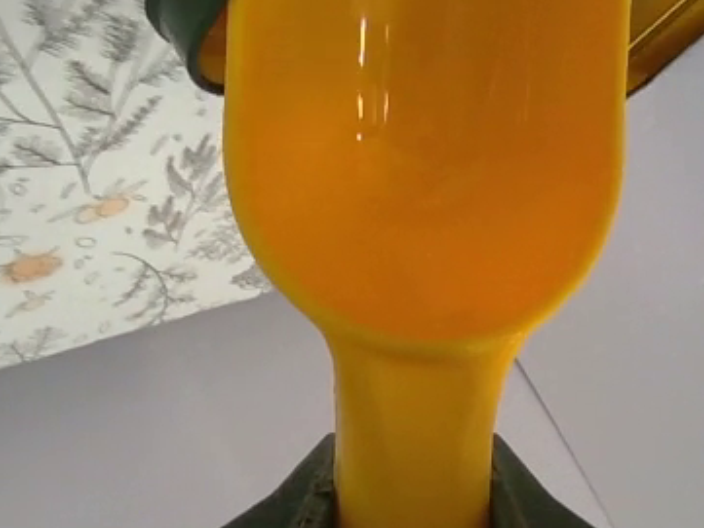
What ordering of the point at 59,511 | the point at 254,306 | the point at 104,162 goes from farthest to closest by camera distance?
the point at 254,306 → the point at 59,511 → the point at 104,162

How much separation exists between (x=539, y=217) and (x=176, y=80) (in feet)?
0.47

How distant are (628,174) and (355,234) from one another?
41.2 centimetres

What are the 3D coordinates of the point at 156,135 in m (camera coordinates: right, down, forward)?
(-0.058, -0.038, 0.243)

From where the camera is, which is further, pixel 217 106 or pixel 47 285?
pixel 47 285

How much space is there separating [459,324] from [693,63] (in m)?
0.40

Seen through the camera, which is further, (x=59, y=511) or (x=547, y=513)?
(x=59, y=511)

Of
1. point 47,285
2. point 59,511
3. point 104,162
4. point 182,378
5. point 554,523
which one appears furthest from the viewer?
point 182,378

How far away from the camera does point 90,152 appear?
235mm

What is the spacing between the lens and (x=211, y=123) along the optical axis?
0.25 metres

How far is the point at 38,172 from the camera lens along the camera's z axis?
0.756ft

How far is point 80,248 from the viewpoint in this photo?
0.922 ft

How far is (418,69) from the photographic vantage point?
106 mm

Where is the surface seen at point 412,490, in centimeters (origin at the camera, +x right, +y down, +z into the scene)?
(0.8, 3.2, 10.4)

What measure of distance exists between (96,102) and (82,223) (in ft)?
0.21

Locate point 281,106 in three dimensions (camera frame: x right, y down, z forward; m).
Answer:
(-0.009, -0.021, 0.107)

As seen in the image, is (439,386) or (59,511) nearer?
(439,386)

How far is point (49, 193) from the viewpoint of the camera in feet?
0.80

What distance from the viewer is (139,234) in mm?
294

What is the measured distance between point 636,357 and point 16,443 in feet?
1.21

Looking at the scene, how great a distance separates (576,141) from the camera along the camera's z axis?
0.363 feet

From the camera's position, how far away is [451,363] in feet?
0.35
